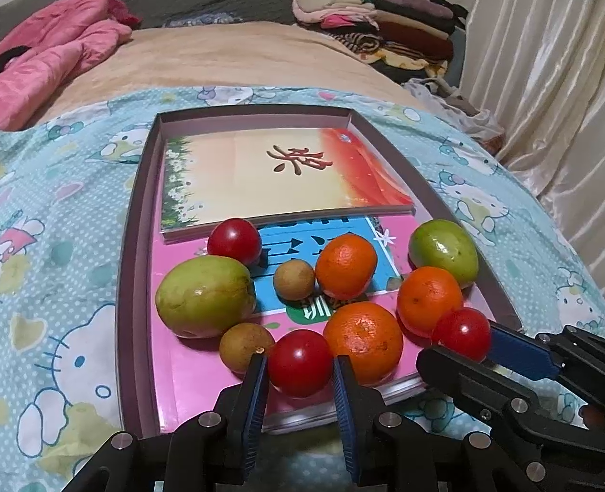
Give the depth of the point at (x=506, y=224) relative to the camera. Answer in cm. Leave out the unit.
27.4
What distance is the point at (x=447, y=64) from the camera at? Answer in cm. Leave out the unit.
136.2
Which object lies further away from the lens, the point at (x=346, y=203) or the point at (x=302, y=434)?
point at (x=346, y=203)
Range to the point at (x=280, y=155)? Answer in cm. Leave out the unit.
26.0
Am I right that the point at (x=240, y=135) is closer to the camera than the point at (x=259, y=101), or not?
Yes.
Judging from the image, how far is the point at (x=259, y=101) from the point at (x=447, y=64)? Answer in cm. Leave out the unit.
161.5
